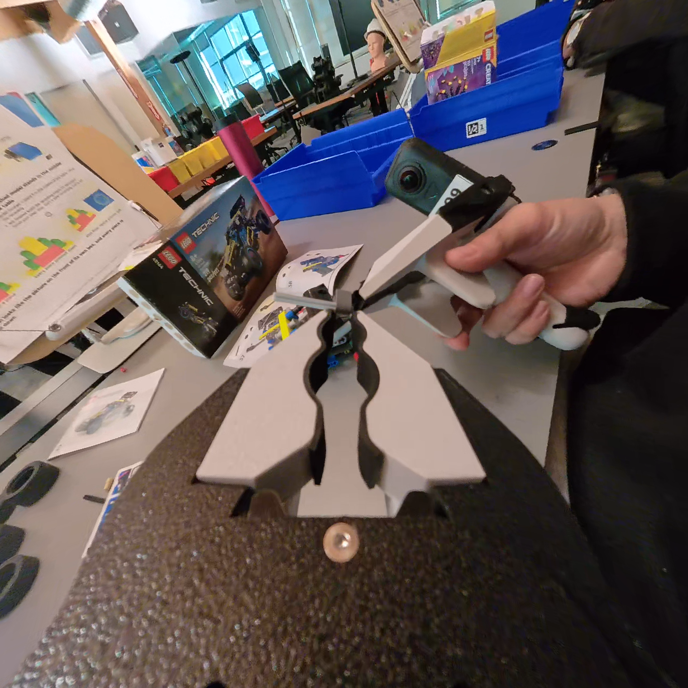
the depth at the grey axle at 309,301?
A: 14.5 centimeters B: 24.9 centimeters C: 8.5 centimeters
A
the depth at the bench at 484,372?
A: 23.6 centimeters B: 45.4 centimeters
A
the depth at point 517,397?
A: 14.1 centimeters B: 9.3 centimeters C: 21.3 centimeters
C
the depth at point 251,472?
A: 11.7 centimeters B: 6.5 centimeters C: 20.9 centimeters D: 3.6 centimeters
B
